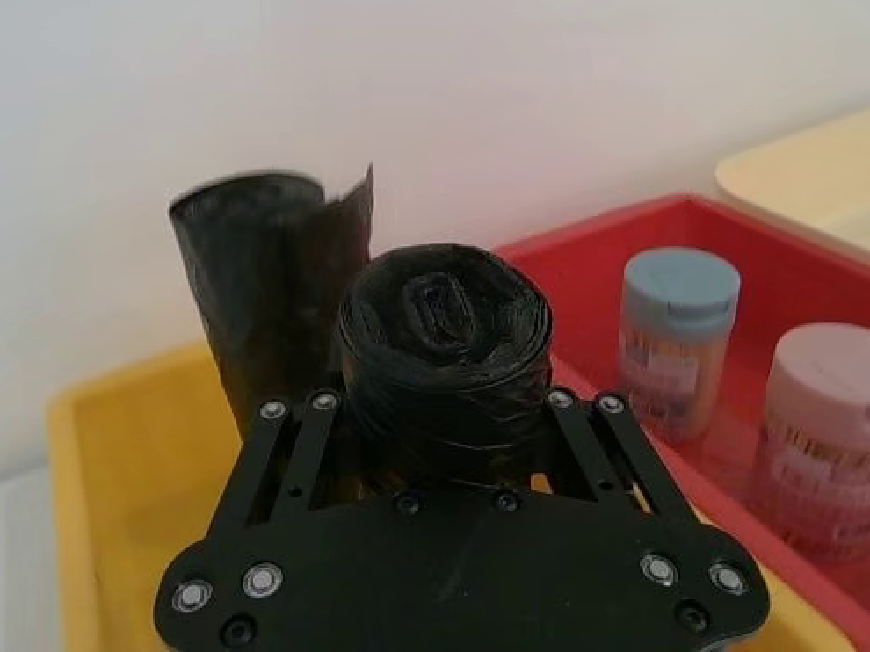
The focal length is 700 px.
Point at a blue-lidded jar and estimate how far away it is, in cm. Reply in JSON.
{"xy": [681, 290], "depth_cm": 29.9}
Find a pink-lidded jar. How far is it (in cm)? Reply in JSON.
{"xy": [848, 385], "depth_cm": 23.7}
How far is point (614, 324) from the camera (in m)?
0.413
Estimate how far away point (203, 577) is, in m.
0.101
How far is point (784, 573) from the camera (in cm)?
19.3
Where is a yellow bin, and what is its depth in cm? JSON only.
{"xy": [141, 438], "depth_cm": 30.8}
